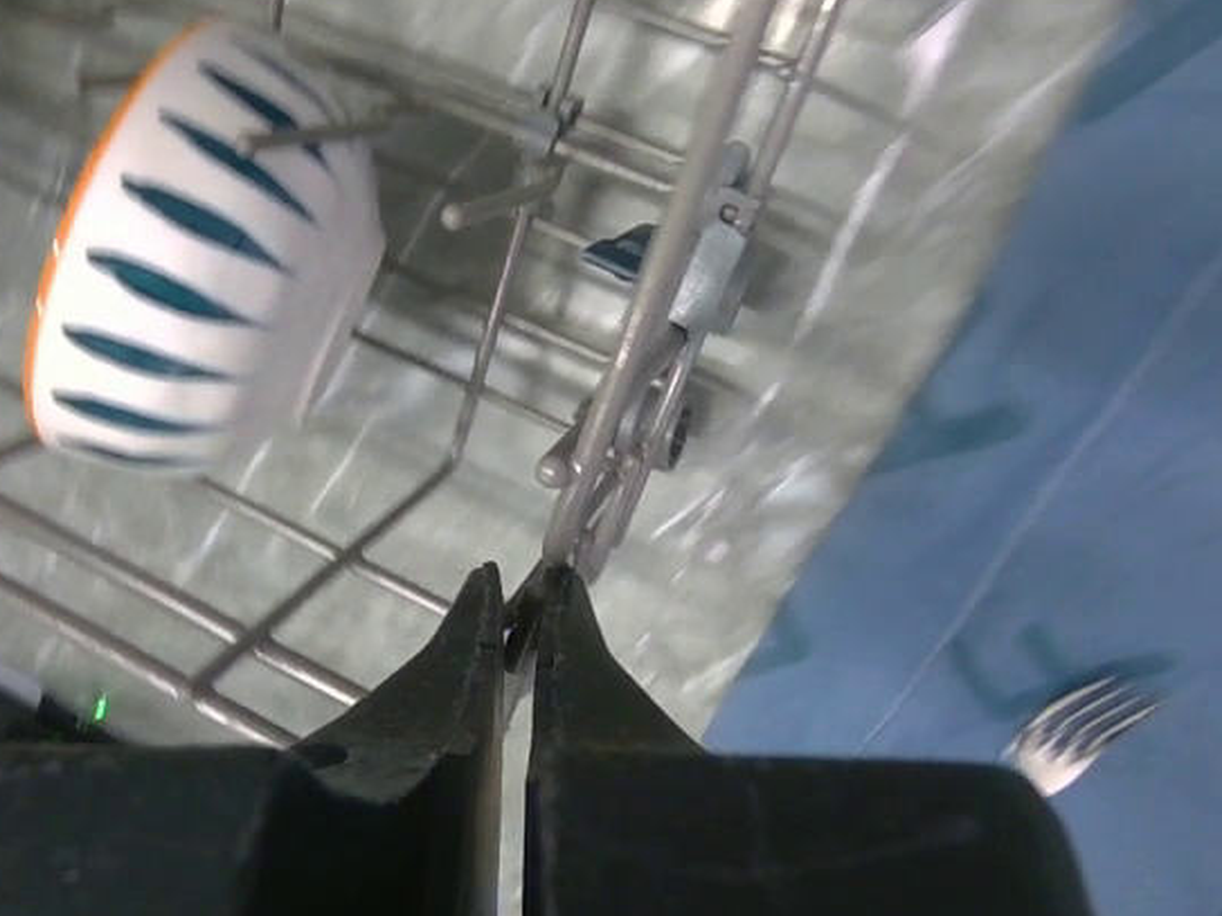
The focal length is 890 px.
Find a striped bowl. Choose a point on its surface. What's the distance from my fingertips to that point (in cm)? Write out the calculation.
Where the fingertips would meet: at (527, 595), depth: about 14.9 cm
Striped bowl: at (210, 271), depth: about 18.2 cm
Ahead = object depth - fingertip depth = 18.2 - 14.9 = 3.3 cm
Right of the fingertips: about -6.7 cm
Down from the fingertips: about -6.3 cm
Straight-line distance = sqrt(ahead^2 + right^2 + down^2) = sqrt(3.3^2 + (-6.7)^2 + (-6.3)^2) = 9.8 cm
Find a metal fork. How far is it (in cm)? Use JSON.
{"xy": [1061, 743], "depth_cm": 27.9}
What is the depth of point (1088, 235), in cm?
22.7
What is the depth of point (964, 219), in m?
0.239
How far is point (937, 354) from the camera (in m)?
0.253
